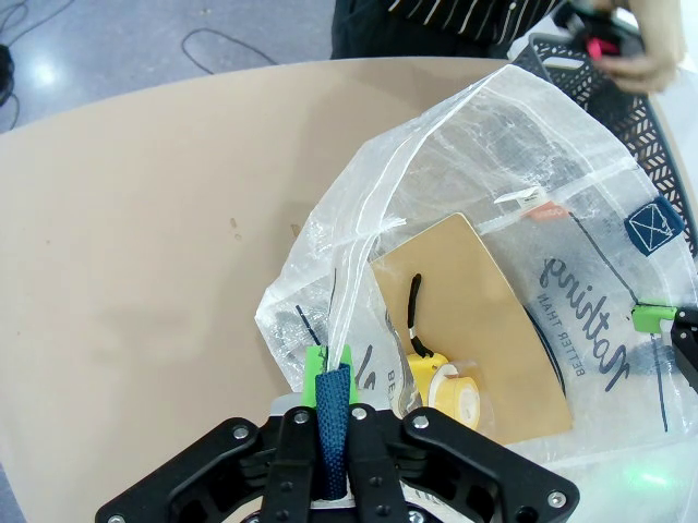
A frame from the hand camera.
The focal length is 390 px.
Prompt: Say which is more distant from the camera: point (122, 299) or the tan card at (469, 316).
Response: The more distant is point (122, 299).

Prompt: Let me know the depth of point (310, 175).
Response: That's 386 mm.

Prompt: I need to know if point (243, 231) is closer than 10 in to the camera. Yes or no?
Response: no

